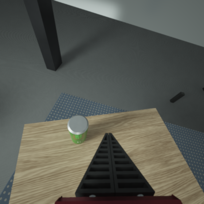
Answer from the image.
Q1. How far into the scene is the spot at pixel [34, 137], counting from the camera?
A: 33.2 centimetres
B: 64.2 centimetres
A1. A

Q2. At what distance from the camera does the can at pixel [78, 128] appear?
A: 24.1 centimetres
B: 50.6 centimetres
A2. A

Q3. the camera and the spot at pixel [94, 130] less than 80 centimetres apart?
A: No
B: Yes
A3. B

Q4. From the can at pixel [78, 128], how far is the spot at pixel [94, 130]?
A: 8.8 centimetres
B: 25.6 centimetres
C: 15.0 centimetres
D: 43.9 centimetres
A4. C

